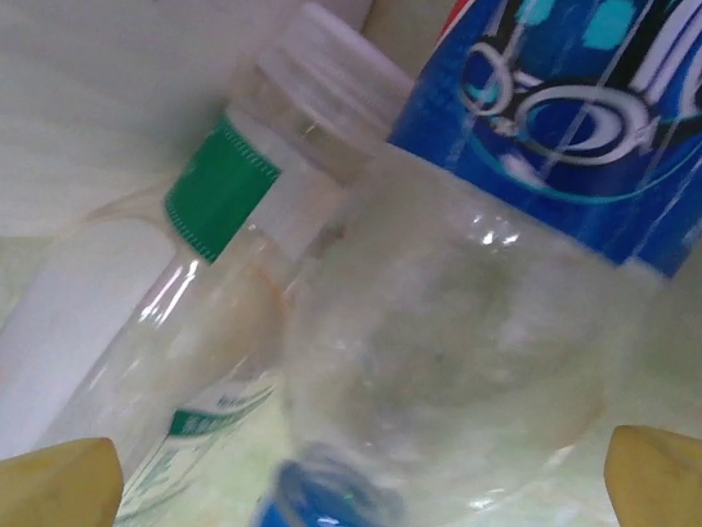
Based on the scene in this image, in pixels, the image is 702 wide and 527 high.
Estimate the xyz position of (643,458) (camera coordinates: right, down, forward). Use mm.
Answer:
(48, 32, 82)

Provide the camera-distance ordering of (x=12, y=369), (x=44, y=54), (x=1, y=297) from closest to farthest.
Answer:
(x=44, y=54) → (x=12, y=369) → (x=1, y=297)

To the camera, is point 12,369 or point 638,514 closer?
point 638,514

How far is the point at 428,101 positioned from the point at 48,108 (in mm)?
75

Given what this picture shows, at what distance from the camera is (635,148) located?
0.069 metres

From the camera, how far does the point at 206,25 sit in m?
0.107

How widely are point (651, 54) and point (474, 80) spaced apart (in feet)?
0.078

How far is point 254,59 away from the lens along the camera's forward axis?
4.59 inches

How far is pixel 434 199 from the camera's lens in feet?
0.264

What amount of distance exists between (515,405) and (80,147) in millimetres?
106

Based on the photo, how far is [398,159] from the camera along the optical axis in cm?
8.8

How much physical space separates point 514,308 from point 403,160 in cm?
3.1

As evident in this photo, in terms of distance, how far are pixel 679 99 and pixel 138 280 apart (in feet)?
0.385

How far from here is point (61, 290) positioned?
135 millimetres

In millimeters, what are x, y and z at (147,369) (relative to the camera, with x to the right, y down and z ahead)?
(-49, 26, 121)

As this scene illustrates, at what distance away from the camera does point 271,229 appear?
11.5 centimetres

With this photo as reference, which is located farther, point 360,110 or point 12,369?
point 12,369

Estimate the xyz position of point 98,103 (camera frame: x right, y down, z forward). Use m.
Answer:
(-0.053, -0.034, 0.105)

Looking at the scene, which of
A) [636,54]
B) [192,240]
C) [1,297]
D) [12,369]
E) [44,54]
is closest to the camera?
[636,54]

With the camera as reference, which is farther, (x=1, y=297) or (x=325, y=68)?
(x=1, y=297)

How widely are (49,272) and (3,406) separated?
0.125 feet

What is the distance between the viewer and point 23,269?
23.1 cm

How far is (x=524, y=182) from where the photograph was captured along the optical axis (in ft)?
0.238
